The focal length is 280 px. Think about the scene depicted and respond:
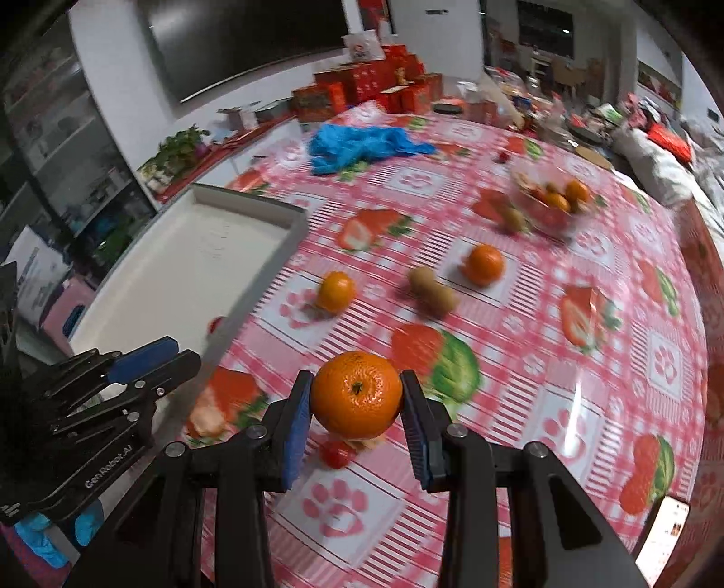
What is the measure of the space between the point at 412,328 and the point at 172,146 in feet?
5.792

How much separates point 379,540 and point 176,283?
0.326m

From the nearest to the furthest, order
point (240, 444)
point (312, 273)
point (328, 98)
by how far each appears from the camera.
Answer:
point (240, 444), point (312, 273), point (328, 98)

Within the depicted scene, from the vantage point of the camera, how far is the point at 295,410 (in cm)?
8.7

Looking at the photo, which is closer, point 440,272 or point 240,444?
point 240,444

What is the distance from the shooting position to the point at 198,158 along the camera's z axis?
4.374ft

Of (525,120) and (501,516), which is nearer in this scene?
(501,516)

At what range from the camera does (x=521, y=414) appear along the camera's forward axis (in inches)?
6.65

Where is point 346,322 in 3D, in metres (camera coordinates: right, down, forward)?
(-0.008, 0.011, 0.242)

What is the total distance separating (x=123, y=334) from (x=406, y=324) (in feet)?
1.057

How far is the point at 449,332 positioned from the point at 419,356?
0.111ft

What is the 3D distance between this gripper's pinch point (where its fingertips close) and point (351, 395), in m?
0.034

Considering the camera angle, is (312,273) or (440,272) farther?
(312,273)

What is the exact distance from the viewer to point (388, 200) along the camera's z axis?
0.335m

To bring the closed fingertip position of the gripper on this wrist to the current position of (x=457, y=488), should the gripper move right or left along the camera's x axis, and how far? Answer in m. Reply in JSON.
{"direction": "right", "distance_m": 0.024}

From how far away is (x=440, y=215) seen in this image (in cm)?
30.4

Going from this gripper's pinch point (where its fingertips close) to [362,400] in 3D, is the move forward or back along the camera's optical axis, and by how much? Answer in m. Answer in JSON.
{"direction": "back", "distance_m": 0.034}

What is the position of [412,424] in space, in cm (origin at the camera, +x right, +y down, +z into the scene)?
(1.9, 3.8, 8.6)

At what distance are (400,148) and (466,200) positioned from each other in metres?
0.174

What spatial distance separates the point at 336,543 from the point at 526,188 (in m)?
0.395

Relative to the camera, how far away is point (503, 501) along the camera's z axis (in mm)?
136

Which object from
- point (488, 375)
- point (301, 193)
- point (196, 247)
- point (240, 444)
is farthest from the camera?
point (301, 193)

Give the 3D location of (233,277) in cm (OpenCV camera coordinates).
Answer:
(-13.3, -3.5, 28.3)

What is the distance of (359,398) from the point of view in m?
0.096

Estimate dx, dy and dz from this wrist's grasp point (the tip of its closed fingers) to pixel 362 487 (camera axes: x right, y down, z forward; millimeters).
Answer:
(4, 85, 33)

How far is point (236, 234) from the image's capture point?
1.025 feet

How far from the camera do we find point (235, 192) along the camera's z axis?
12.30 inches
